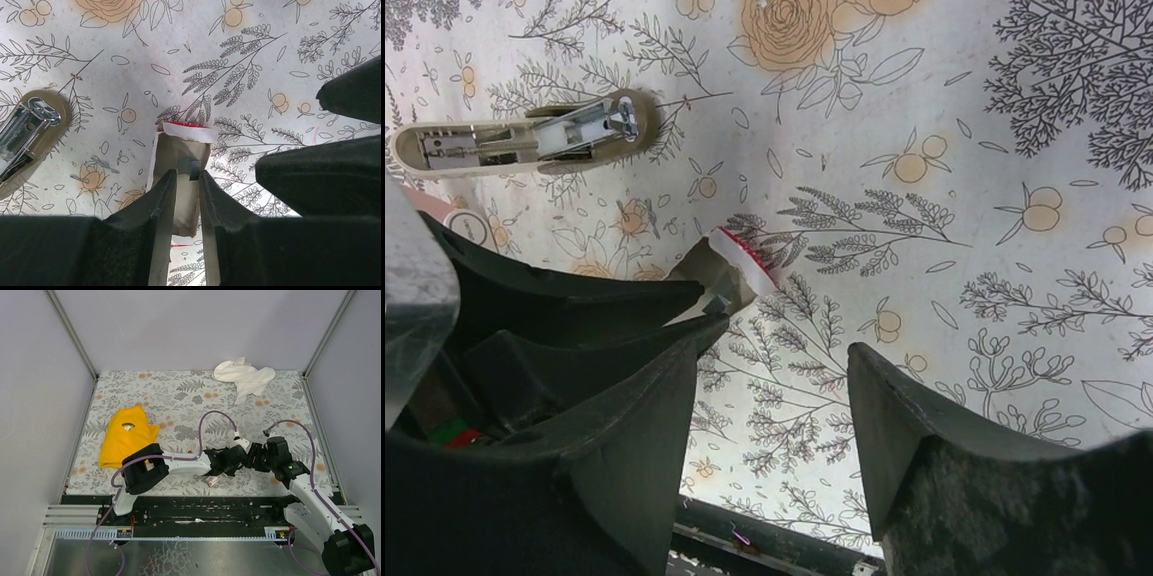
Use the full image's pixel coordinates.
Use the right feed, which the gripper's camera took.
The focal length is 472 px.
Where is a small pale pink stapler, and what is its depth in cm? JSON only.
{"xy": [518, 138], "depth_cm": 21.9}
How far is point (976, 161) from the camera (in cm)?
16.4
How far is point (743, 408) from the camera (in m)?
0.231
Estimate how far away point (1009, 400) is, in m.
0.176
